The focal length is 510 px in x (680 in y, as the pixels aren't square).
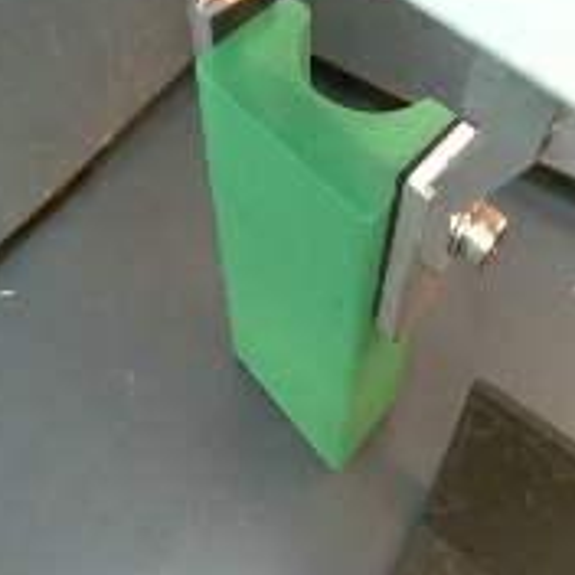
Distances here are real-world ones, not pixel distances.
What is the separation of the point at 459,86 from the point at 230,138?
0.542 ft

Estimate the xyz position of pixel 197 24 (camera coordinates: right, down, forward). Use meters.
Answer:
(-0.025, -0.055, 0.145)

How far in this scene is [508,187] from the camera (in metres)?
0.254

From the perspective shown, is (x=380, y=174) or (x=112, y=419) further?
(x=112, y=419)

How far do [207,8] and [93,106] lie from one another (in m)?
0.149

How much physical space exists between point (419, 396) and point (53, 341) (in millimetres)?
155

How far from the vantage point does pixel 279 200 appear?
13.9 centimetres

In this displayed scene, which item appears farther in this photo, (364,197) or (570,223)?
(570,223)

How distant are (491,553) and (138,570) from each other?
0.116 metres

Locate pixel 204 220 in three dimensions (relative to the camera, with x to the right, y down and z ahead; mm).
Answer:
(-41, -24, 251)

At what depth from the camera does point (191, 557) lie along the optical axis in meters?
0.172

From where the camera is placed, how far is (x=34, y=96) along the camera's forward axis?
0.251 meters

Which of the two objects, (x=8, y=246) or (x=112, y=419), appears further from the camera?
(x=8, y=246)

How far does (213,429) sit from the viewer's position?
195mm

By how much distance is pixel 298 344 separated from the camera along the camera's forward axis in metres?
0.169

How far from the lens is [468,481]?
0.525ft

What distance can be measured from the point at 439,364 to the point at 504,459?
54 millimetres

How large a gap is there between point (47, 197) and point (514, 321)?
22.2 centimetres

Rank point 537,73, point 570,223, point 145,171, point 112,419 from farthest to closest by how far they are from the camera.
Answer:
point 145,171
point 570,223
point 112,419
point 537,73

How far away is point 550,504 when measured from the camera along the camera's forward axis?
0.149 meters

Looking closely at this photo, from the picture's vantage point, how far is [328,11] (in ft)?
0.987

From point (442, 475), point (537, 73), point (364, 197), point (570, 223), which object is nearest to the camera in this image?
point (537, 73)

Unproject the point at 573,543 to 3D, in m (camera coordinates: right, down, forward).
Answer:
(0.084, 0.056, 0.147)
